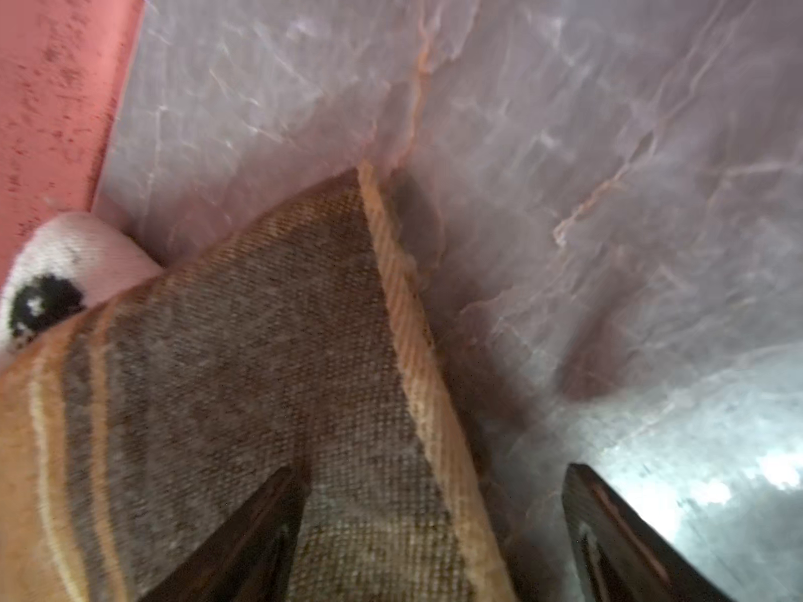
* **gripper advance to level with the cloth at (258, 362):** 2 centimetres
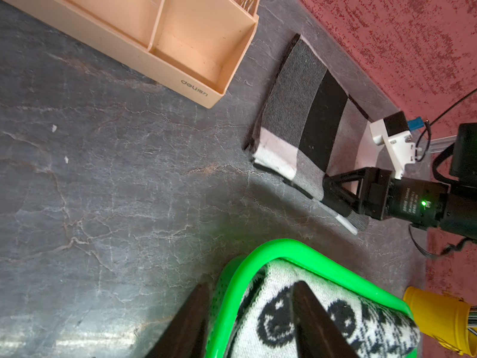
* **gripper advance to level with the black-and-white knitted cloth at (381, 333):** 9 centimetres
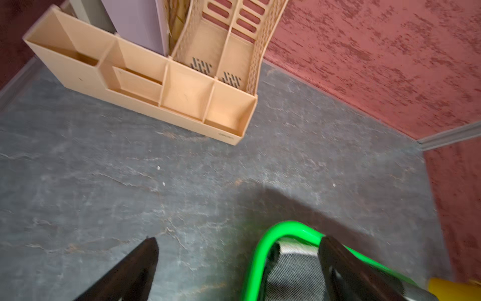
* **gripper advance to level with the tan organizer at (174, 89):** 29 centimetres
